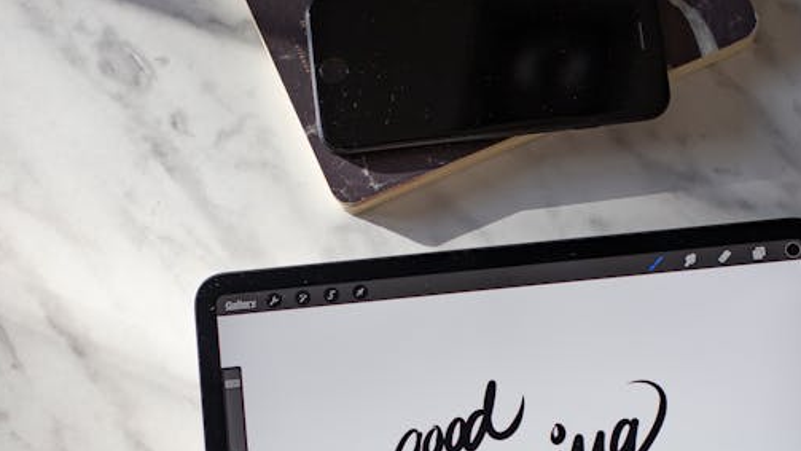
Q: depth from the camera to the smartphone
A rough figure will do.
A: 74 centimeters.
